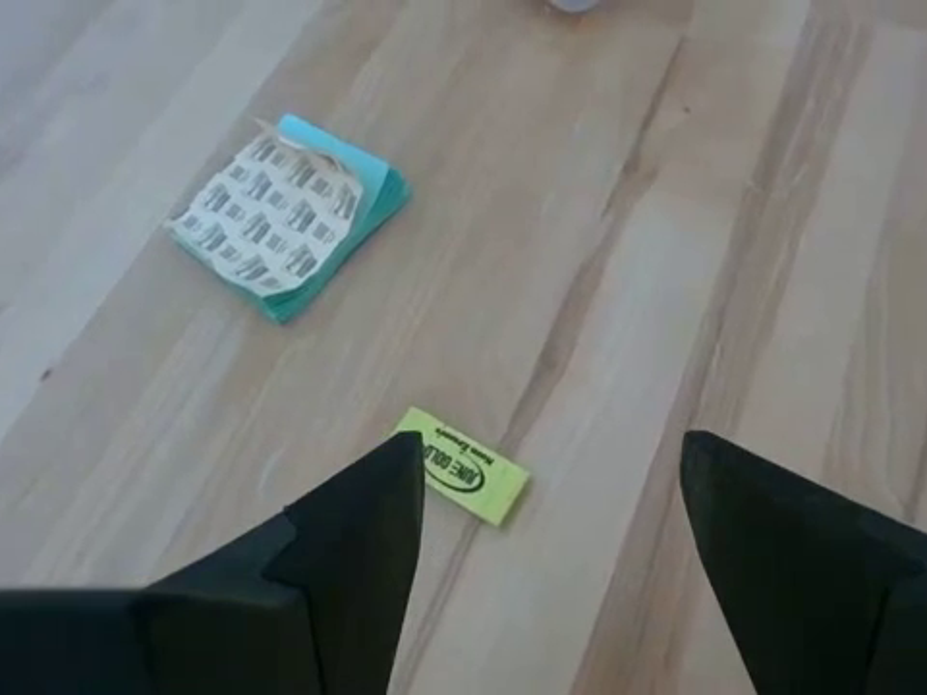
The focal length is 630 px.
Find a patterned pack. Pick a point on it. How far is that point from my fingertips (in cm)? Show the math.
Where the fingertips would meet: at (557, 462), depth ≈ 11.0 cm
Patterned pack: at (286, 209), depth ≈ 25.4 cm
Ahead = object depth - fingertip depth = 25.4 - 11.0 = 14.4 cm
Right of the fingertips ≈ -9.7 cm
Down from the fingertips ≈ -7.8 cm
Total distance = √(ahead² + right² + down²) = √(14.4² + (-9.7)² + (-7.8)²) = 19.0 cm
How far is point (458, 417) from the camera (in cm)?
21.4
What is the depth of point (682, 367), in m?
0.21
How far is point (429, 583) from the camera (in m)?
0.19
